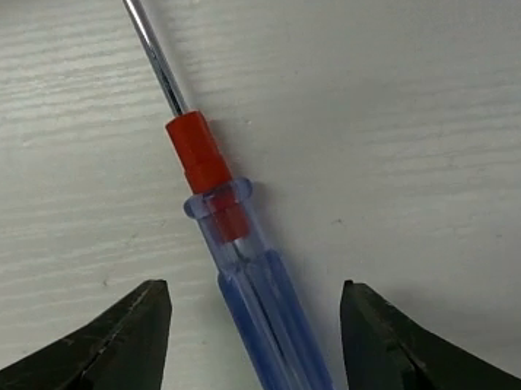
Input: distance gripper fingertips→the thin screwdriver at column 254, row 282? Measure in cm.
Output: ~1.3 cm
